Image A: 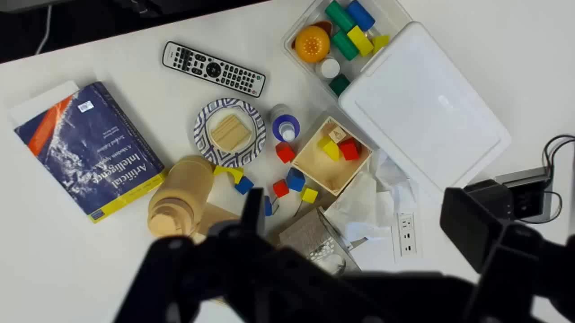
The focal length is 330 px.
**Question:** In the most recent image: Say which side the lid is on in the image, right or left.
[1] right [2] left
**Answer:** 1

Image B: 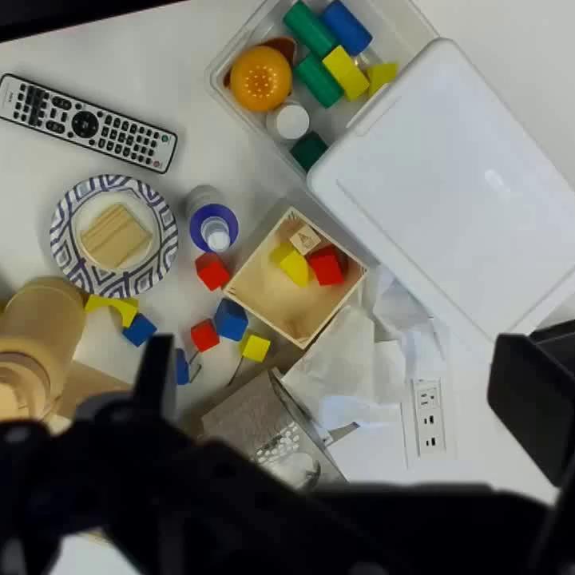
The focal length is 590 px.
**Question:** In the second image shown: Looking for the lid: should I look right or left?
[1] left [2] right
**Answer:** 2

